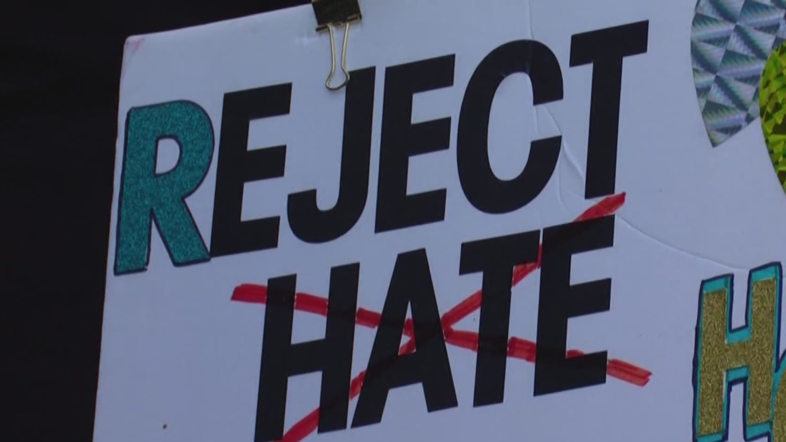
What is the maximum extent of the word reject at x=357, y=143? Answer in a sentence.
That's around 0.31 m.

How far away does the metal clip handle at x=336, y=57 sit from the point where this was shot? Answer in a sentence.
The metal clip handle at x=336, y=57 sits about 1.28 m away.

